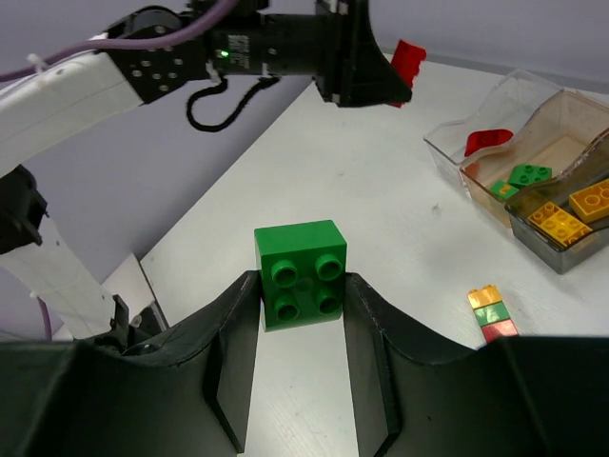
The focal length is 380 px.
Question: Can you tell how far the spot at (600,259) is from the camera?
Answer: approximately 39.8 centimeters

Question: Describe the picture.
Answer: A gripper holds a green toy brick above a white table, with another robot arm, a small stack of bricks and a clear divided container of bricks nearby.

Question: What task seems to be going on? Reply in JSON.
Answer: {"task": "handling and stacking or sorting toy bricks"}

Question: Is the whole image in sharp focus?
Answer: No, parts of it look soft, such as the robot arm in the upper left.

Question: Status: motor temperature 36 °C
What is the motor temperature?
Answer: 36 °C

